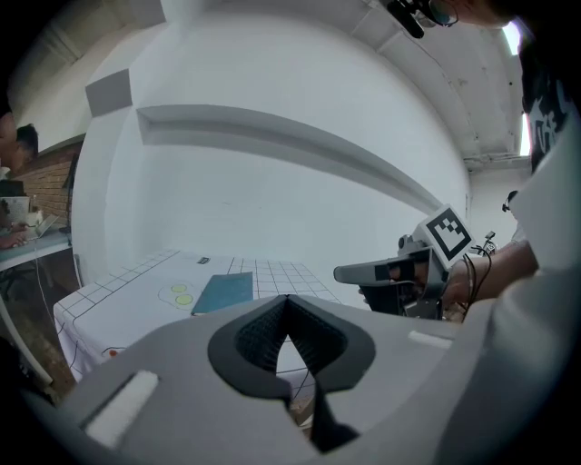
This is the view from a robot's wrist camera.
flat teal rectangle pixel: (222,291)
